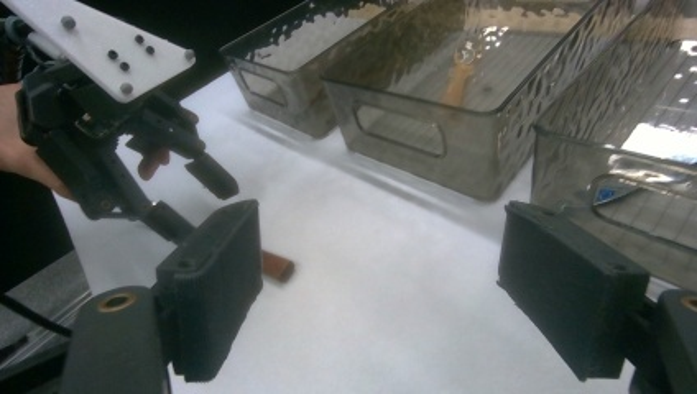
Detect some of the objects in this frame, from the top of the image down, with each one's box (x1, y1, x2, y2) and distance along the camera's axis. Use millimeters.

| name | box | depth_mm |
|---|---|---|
| gray transparent plastic basket | [531, 0, 697, 291] | 157 |
| gray transparent plastic basket | [322, 0, 635, 200] | 332 |
| gray transparent plastic basket | [220, 0, 413, 138] | 461 |
| brown wooden stick | [261, 251, 294, 282] | 250 |

